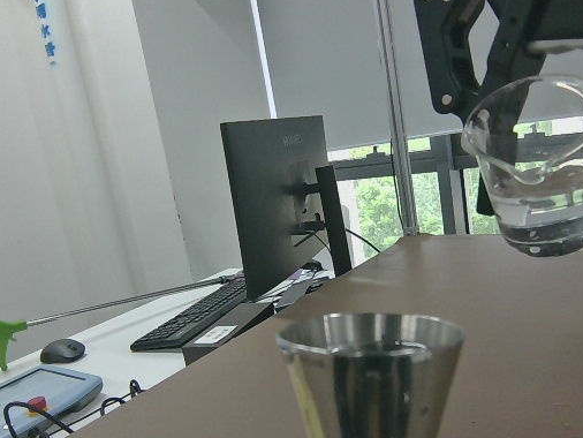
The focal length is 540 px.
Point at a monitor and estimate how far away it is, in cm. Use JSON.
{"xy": [280, 173], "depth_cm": 109.4}
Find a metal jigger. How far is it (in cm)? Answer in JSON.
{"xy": [370, 375], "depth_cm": 11.0}
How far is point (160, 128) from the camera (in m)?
2.353
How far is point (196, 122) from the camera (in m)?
2.533
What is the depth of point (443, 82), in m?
0.264
